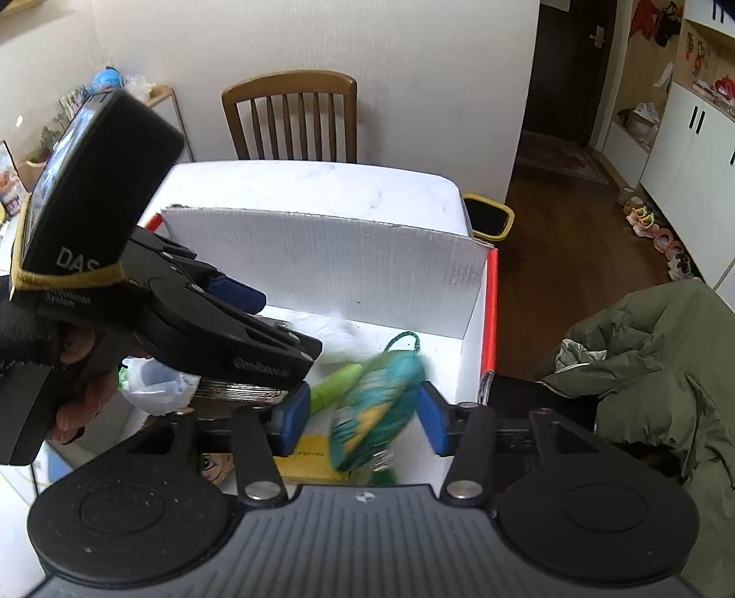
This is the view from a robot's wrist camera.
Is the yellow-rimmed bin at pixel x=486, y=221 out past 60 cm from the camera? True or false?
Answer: true
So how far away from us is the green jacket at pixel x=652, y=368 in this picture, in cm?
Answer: 36.0 cm
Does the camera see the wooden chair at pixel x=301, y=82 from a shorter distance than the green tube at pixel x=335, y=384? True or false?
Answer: false
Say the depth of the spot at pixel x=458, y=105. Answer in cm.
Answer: 95.1 cm
